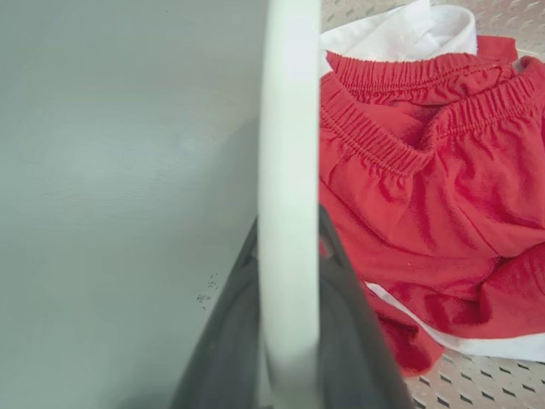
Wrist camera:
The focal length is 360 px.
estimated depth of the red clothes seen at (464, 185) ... 7 inches
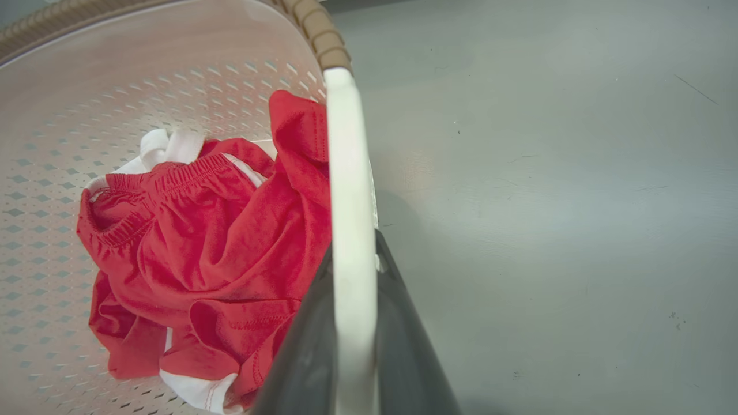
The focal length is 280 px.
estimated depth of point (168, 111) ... 8 inches
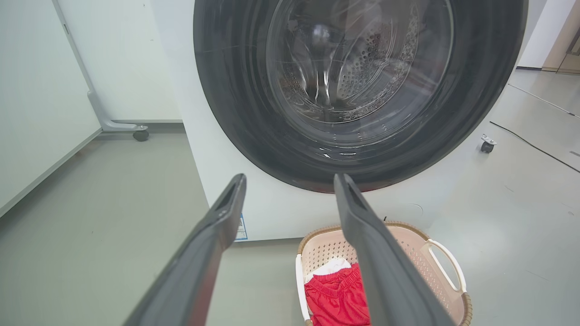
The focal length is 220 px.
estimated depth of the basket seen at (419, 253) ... 19 inches
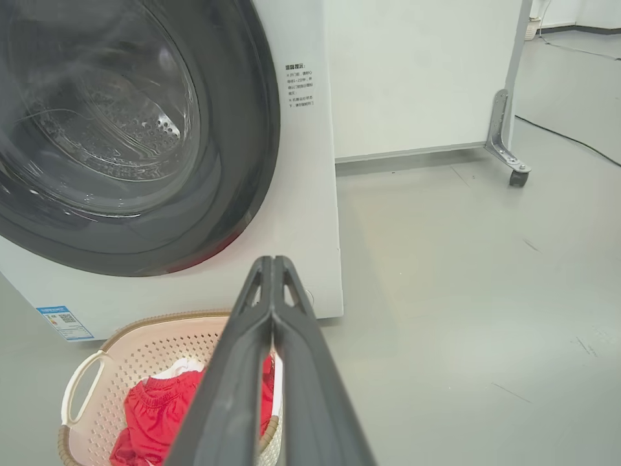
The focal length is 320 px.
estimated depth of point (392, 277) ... 29 inches
